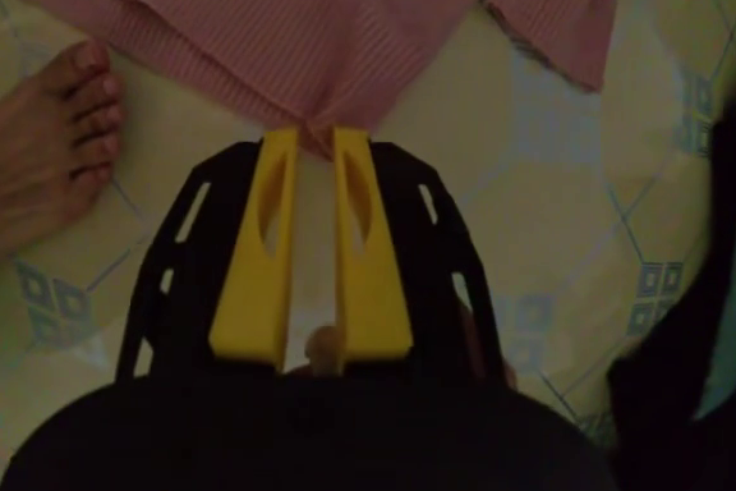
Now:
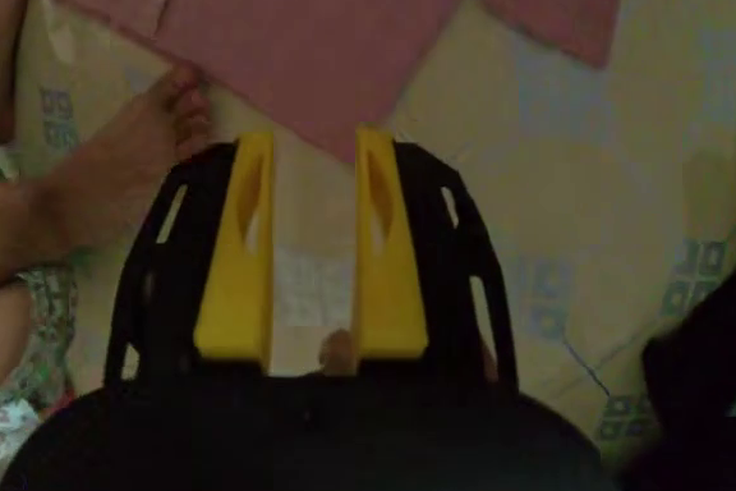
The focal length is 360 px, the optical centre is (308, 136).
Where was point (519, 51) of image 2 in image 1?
[520, 70]
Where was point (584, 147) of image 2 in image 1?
[573, 174]
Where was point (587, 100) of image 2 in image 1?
[578, 126]
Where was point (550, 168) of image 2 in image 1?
[541, 195]
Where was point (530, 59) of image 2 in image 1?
[530, 79]
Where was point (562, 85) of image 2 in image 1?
[558, 109]
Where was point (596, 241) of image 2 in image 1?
[576, 269]
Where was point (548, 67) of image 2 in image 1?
[546, 89]
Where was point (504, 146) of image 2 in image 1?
[499, 171]
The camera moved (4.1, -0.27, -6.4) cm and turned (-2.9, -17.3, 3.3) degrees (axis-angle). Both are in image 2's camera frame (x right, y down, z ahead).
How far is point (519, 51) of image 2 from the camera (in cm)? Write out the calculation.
In image 1: (520, 70)
Lens distortion: too large to triangulate
Depth ≈ 21.4 cm
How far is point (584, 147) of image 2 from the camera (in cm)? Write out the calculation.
In image 1: (573, 174)
Lens distortion: too large to triangulate
Depth ≈ 20.6 cm
